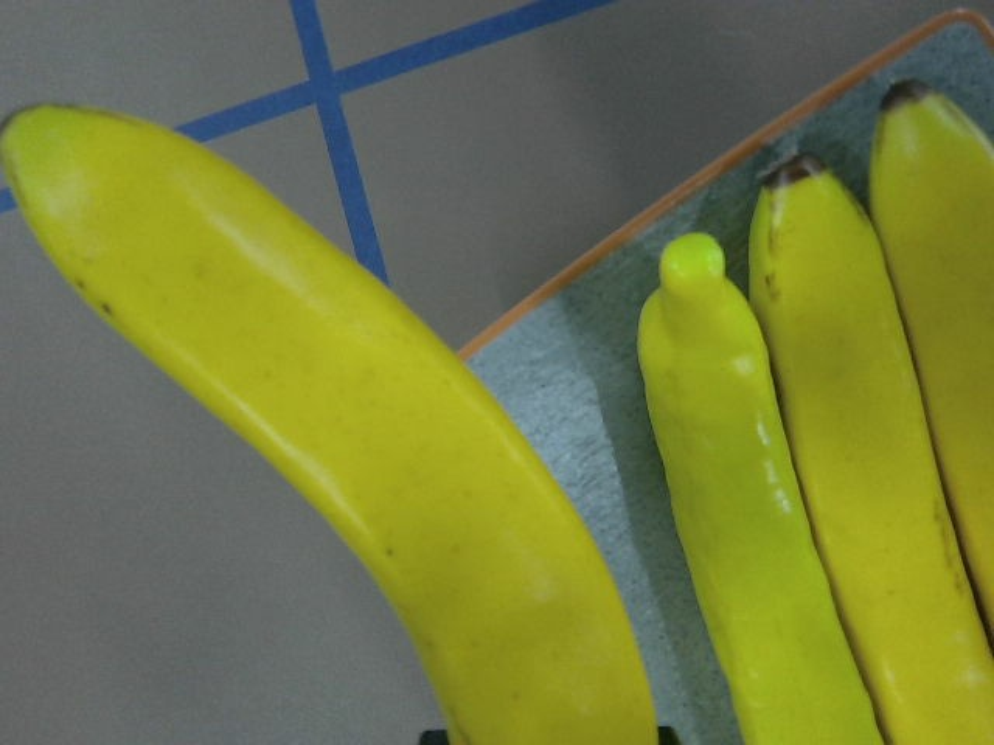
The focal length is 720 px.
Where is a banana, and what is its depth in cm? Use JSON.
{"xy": [288, 340], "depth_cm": 11.7}
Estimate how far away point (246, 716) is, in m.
0.285
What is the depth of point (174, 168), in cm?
11.8
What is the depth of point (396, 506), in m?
0.120
